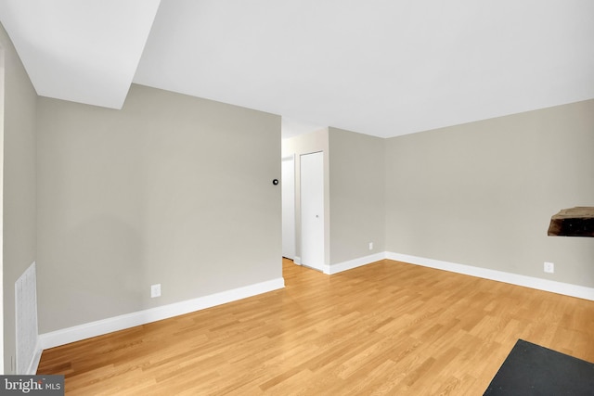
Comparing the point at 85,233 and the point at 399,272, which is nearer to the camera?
the point at 85,233

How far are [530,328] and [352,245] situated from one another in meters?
2.49

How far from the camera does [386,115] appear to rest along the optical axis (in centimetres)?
378

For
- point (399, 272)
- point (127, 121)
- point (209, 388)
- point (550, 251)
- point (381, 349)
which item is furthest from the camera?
point (399, 272)

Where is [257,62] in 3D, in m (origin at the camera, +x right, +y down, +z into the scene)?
(-0.34, -1.15, 2.27)

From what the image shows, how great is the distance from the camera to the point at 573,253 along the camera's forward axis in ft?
10.8

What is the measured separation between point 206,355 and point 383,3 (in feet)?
9.08

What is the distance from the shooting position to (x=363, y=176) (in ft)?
15.9

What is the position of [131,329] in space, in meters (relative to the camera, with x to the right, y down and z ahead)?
(-1.58, 1.26, 2.55)

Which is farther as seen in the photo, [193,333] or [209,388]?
[193,333]

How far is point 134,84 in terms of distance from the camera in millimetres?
2627

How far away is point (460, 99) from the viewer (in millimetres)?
3178

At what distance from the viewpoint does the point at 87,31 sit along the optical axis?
1414 millimetres

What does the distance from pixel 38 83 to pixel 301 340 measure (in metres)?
2.90

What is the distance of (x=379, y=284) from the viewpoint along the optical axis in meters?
3.77

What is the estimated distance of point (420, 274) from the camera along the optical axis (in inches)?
167

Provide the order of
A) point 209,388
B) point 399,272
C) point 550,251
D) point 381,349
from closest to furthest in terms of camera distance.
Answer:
point 209,388 < point 381,349 < point 550,251 < point 399,272

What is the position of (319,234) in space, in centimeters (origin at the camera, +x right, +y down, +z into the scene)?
(38, 61, 449)

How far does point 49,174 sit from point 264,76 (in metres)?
2.05

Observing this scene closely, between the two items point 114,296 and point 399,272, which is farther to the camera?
point 399,272

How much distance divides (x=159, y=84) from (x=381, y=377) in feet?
10.5

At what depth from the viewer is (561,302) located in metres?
3.08

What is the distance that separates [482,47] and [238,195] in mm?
2720
